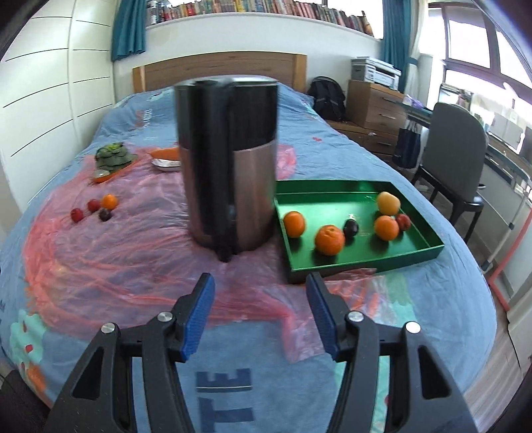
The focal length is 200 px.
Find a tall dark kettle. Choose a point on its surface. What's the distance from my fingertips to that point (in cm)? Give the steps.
Where the fingertips would meet: pixel (262, 279), depth ≈ 12.9 cm
Tall dark kettle: pixel (226, 115), depth ≈ 14.7 cm
Forward = object depth - fingertip depth = 14.7 - 12.9 = 1.8 cm
Right of the fingertips ≈ -2.9 cm
Down from the fingertips ≈ -12.4 cm
Total distance = √(forward² + right² + down²) = √(1.8² + (-2.9)² + (-12.4)²) = 12.9 cm
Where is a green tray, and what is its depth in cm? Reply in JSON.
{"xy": [324, 202], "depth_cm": 40.0}
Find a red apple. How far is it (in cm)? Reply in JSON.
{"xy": [403, 221], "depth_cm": 31.9}
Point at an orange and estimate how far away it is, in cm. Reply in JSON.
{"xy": [329, 241], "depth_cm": 27.4}
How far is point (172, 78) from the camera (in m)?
1.34
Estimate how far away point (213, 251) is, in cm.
28.8
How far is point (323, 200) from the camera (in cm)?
40.5
